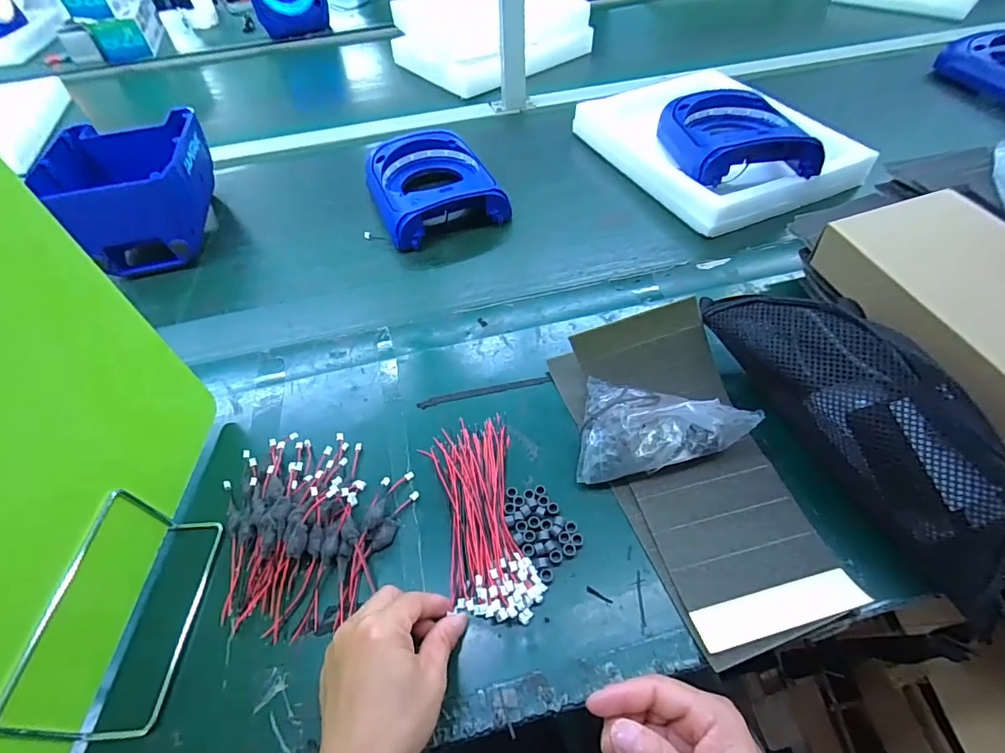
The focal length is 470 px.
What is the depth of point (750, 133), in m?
0.65
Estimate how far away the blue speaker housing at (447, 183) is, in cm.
70.5
